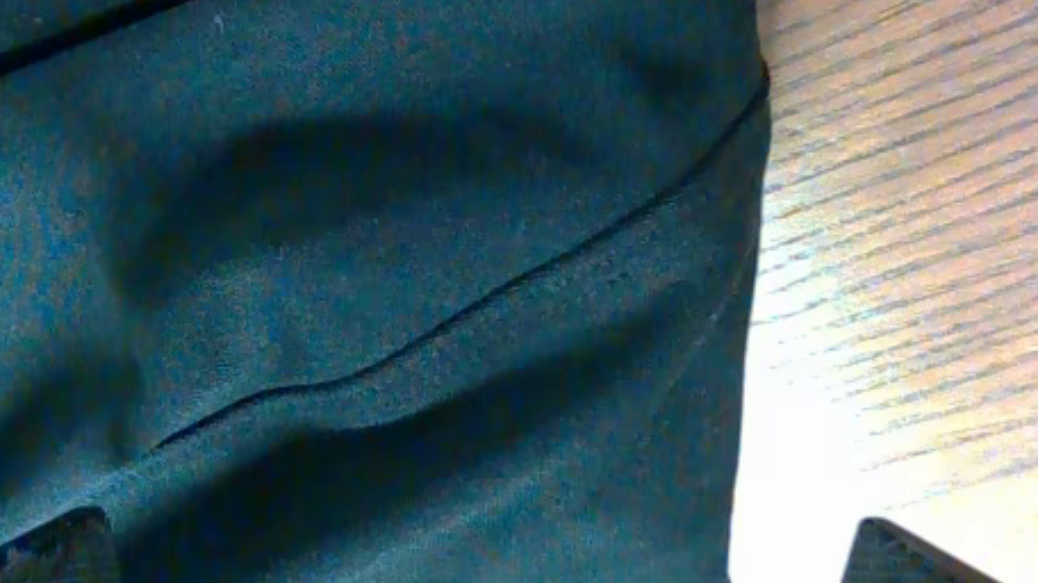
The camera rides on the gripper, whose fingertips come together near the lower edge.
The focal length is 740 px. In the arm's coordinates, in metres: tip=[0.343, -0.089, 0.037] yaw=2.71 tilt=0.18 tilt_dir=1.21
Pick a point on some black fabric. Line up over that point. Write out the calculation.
Black fabric: pixel (276, 281)
Where the gripper would land: (478, 500)
Gap right in the picture ≈ -0.026 m
Gap up in the picture ≈ 0.031 m
Picture right, in the arm's axes = (cos(yaw), sin(yaw)) = (cos(2.71), sin(2.71)) = (-0.908, 0.418)
Picture up, in the arm's axes = (-sin(yaw), cos(yaw)) = (-0.418, -0.908)
Move = gap right * picture right + gap up * picture up = -0.026 * (-0.908, 0.418) + 0.031 * (-0.418, -0.908) = (0.011, -0.039) m
Target = tip + move = (0.343, -0.089) + (0.011, -0.039) = (0.354, -0.128) m
Length of the move = sqrt(0.011^2 + (-0.039)^2) = 0.041 m
Lined up before the move (within 0.02 m)? 0.041 >= 0.02, so no
